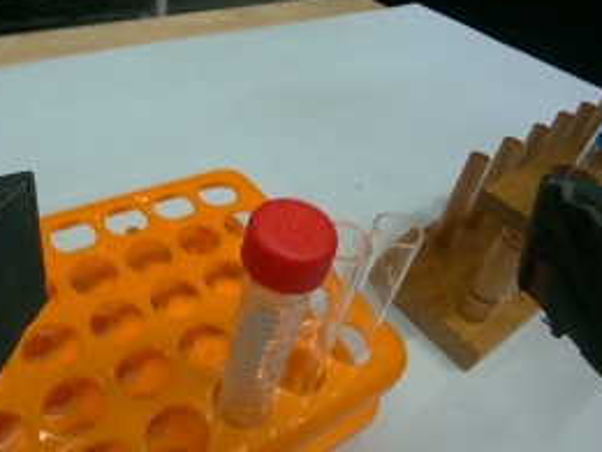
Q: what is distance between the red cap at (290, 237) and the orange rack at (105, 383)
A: I get 86mm.
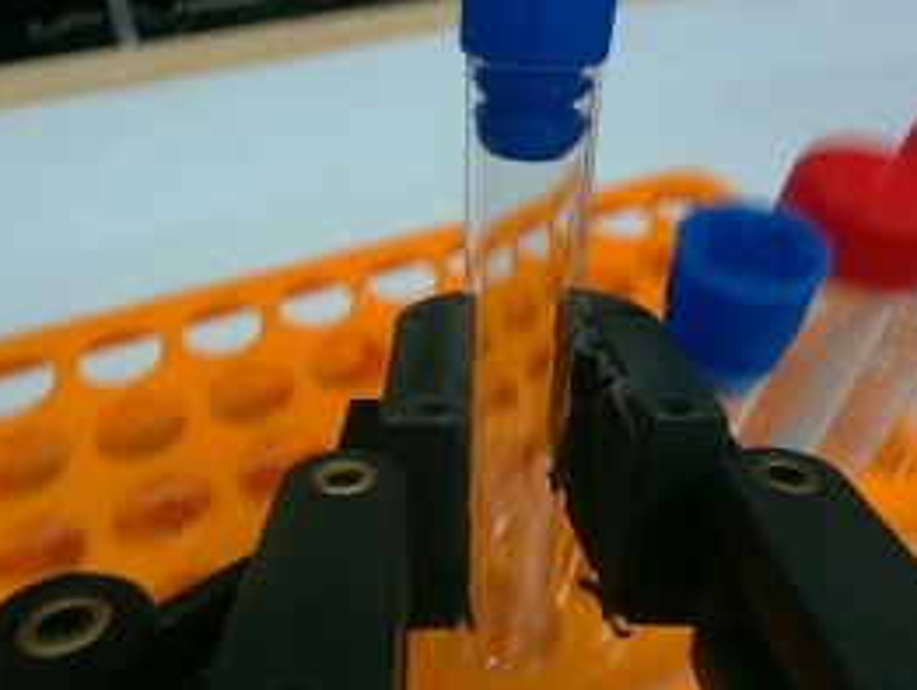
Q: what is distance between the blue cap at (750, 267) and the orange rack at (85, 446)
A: I get 127mm.
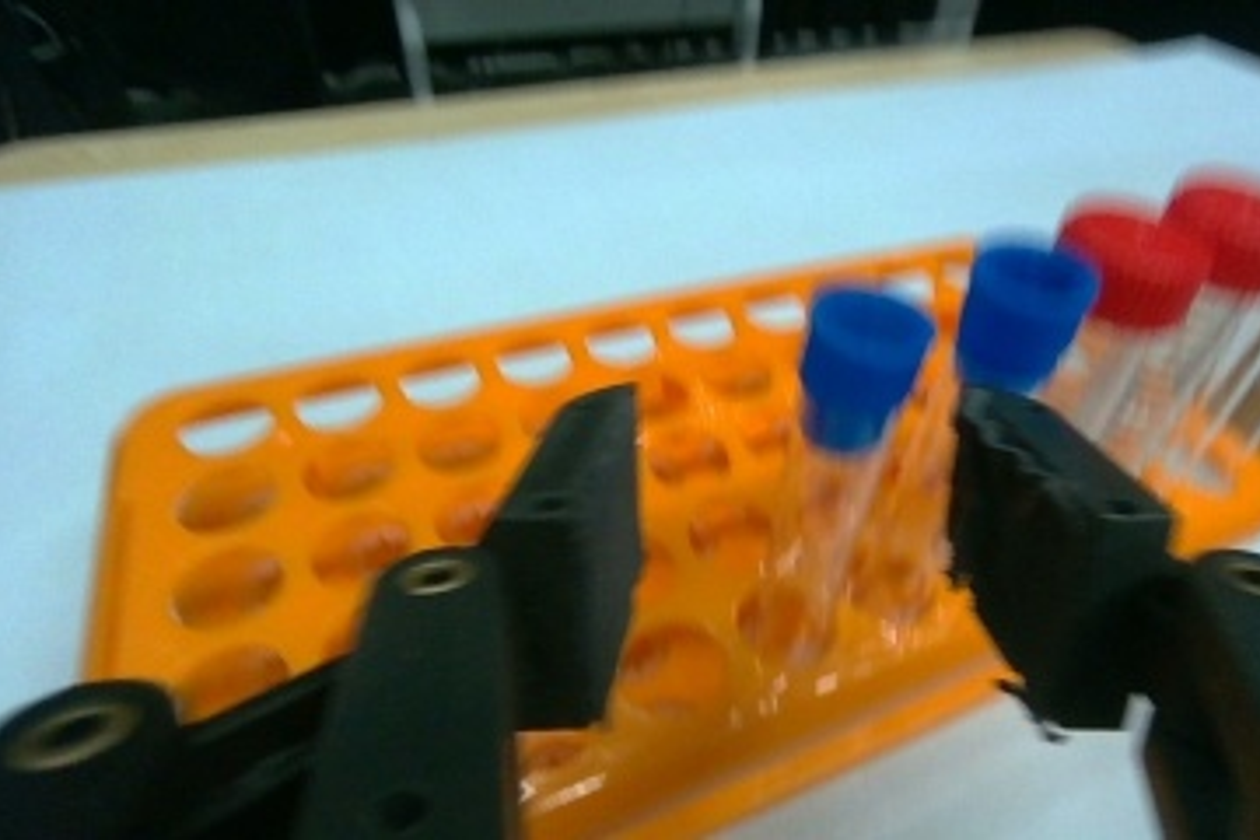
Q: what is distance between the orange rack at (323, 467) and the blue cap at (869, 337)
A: I get 126mm.
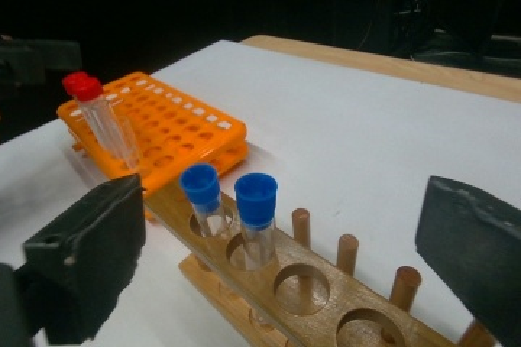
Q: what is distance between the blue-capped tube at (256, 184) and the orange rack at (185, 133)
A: I get 203mm.
